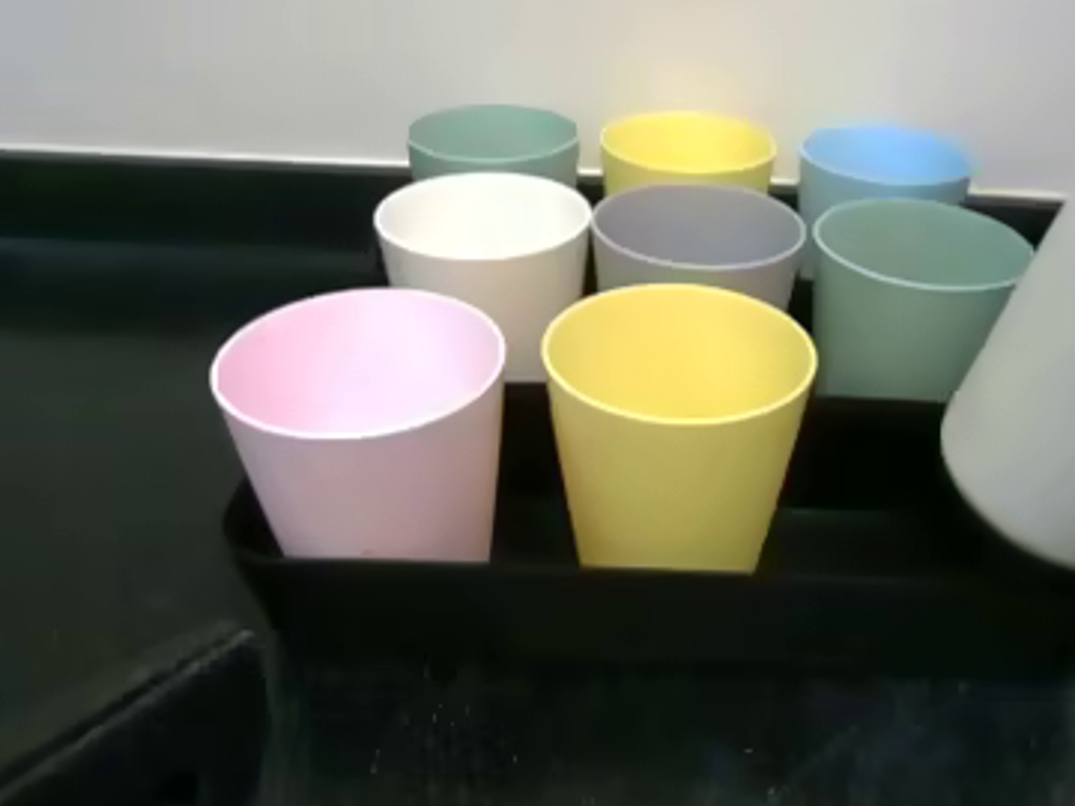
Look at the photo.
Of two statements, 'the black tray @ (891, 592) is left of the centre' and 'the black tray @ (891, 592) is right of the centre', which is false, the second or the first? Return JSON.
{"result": "the first"}

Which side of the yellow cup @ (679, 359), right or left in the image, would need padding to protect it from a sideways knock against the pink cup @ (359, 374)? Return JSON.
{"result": "left"}

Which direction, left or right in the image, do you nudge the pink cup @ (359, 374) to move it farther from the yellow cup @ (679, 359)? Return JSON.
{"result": "left"}

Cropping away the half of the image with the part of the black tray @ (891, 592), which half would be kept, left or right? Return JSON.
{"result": "left"}

